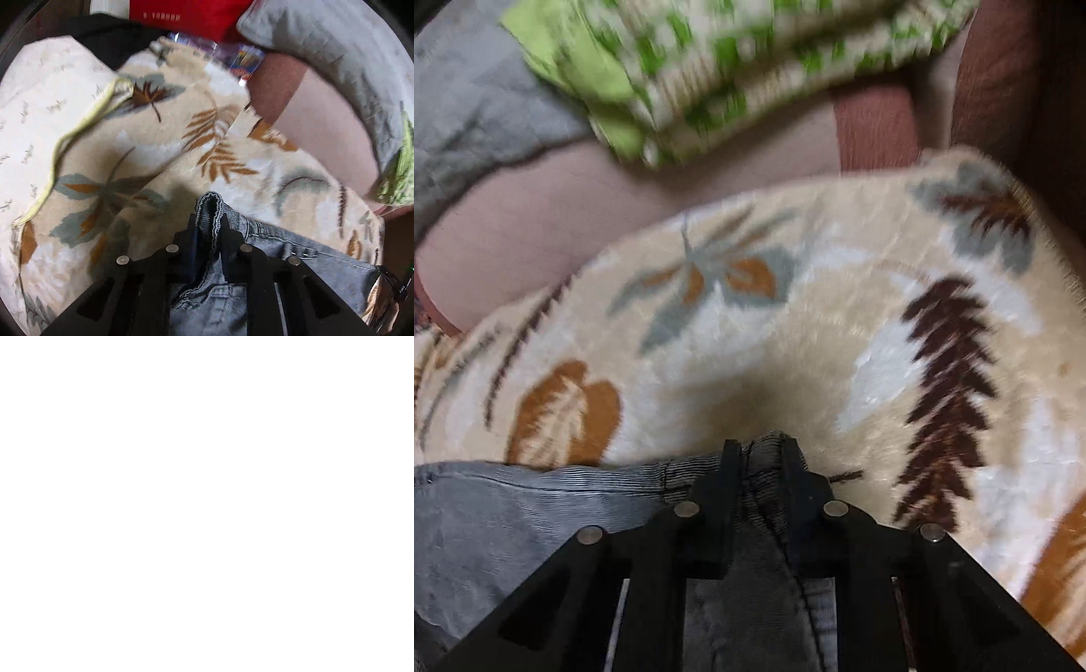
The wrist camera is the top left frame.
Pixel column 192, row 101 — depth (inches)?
about 9.6 inches

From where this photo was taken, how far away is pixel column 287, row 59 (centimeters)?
about 24.1 centimeters

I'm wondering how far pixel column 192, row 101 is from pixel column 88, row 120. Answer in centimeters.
about 16.7 centimeters

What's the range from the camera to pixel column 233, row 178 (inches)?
about 8.7 inches

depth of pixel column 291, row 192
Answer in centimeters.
about 24.4 centimeters

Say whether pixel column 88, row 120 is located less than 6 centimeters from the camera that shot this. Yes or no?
no

